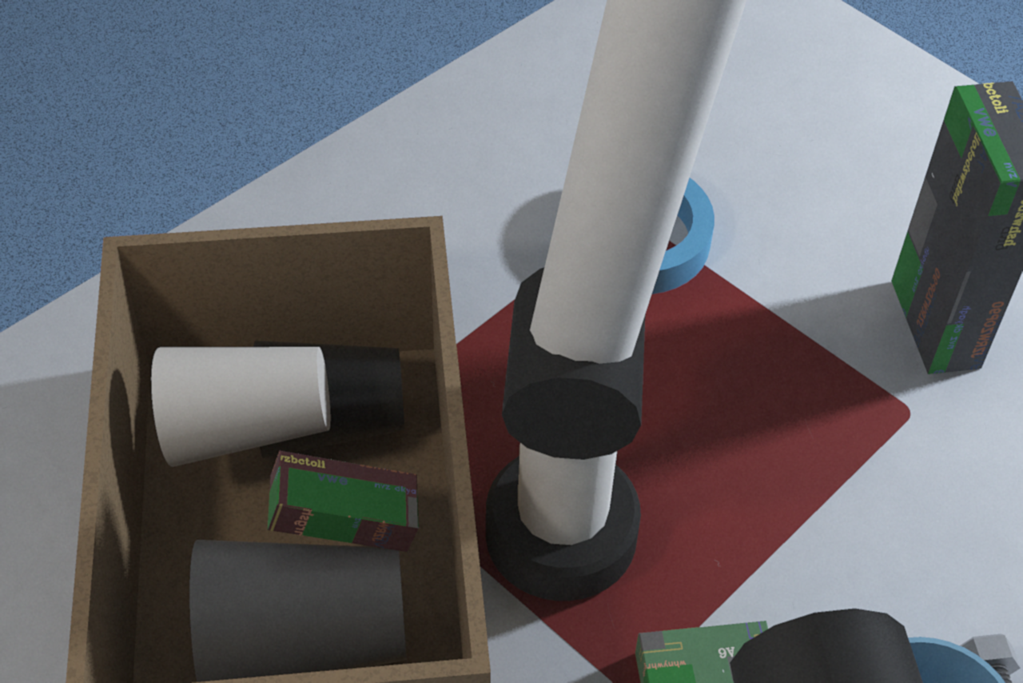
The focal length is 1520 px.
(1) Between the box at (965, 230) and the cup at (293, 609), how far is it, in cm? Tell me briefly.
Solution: My estimate is 45.3 centimeters.
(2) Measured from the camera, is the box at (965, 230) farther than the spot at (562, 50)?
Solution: no
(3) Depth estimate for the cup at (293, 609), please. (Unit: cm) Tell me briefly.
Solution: Maybe 78.8 centimeters.
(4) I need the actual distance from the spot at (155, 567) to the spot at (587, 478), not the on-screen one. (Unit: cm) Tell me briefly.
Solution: Looks like 26.6 centimeters.
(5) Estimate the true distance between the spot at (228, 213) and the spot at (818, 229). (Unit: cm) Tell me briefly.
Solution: About 41.7 centimeters apart.
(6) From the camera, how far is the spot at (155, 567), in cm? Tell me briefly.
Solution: I'd say 88.9 centimeters.
